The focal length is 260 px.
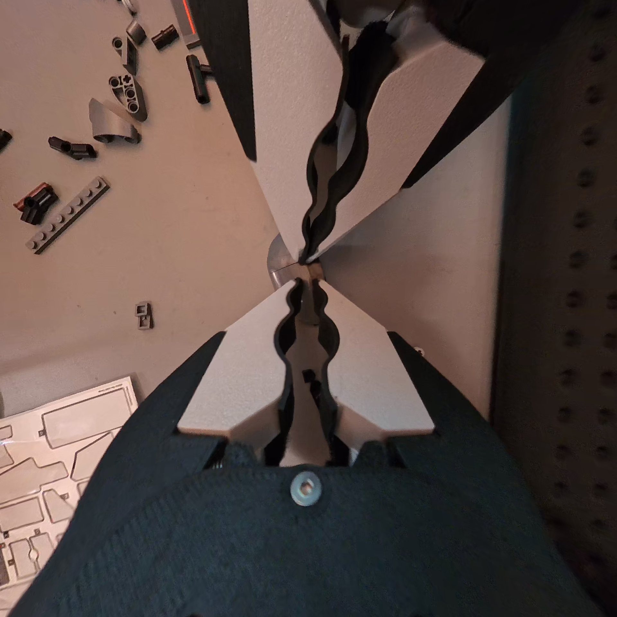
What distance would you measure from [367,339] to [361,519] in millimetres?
54

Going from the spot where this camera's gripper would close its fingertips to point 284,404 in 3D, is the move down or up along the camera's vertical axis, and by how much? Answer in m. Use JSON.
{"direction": "down", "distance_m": 0.042}

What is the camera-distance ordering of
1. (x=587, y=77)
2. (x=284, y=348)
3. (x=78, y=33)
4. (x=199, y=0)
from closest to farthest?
(x=199, y=0), (x=284, y=348), (x=587, y=77), (x=78, y=33)

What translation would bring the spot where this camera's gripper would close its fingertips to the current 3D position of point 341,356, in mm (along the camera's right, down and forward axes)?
(11, 31, -68)

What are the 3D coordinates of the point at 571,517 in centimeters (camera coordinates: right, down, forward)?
(15.1, 12.0, 14.9)

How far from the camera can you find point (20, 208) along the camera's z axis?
0.162 m

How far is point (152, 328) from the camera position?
0.553ft

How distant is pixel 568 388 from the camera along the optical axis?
14.6 centimetres

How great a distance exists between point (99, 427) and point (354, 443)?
0.593 feet

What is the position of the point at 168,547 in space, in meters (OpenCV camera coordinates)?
(-0.023, 0.039, 0.042)

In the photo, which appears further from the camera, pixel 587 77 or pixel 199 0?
pixel 587 77

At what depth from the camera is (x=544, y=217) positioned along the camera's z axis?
5.70 inches

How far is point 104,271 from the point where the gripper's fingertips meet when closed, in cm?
13.3

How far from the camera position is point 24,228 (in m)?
0.167

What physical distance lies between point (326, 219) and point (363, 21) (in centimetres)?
6.3

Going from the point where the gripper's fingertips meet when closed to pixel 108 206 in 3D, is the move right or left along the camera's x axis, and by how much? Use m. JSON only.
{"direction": "left", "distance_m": 0.128}

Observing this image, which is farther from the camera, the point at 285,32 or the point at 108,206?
the point at 108,206

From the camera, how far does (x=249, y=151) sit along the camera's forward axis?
0.289ft

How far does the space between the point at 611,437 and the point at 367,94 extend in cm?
21.7

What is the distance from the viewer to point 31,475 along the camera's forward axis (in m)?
0.169

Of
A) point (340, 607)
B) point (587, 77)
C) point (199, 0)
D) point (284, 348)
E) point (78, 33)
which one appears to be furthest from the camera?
point (78, 33)

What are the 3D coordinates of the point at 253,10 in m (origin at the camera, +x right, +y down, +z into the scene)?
(-0.013, -0.069, 0.060)

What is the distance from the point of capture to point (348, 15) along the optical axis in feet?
0.246

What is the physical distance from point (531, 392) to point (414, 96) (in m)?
0.165

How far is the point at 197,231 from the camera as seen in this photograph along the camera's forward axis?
0.166 metres

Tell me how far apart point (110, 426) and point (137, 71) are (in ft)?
0.739

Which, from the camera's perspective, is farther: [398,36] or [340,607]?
[398,36]
